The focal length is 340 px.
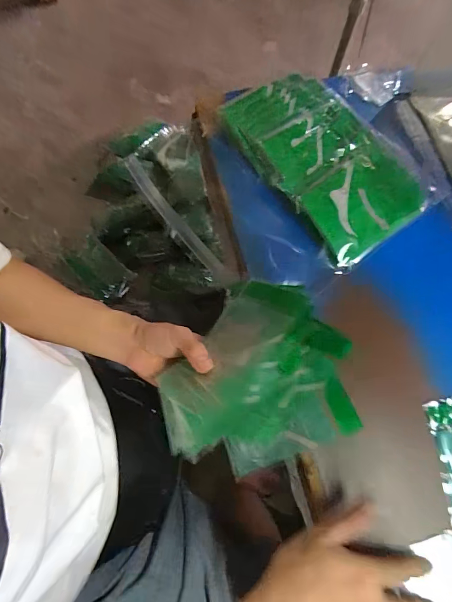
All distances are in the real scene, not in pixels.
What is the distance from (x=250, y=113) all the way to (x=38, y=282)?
0.34 metres

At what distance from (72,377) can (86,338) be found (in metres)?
0.05

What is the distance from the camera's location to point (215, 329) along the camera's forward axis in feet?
1.31

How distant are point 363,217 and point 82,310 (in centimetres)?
36.5

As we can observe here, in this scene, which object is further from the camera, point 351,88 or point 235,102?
point 351,88

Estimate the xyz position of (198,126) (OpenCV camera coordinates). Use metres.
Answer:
(-0.038, -0.245, 0.483)

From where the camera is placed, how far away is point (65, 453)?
344mm

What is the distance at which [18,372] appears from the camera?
12.07 inches

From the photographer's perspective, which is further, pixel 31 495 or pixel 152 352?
pixel 152 352

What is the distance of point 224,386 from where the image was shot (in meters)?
0.33

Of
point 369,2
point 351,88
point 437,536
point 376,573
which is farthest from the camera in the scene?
point 369,2

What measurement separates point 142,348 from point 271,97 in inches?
14.41

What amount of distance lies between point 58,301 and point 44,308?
0.02 meters

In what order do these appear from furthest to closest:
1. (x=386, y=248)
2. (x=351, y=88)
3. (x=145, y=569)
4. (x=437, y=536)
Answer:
1. (x=351, y=88)
2. (x=145, y=569)
3. (x=386, y=248)
4. (x=437, y=536)

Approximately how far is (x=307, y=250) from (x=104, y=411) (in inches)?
13.20

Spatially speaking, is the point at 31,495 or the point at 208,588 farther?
the point at 208,588

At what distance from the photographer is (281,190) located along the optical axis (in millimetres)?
443

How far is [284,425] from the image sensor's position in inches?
12.90

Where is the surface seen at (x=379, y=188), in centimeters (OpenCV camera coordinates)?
(19.4, -14.1, 42.7)

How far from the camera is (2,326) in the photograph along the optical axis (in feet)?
0.95

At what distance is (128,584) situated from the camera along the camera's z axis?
44.9 cm

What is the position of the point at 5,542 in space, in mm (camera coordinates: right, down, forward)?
(-183, 201, 277)

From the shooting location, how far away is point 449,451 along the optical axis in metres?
0.36
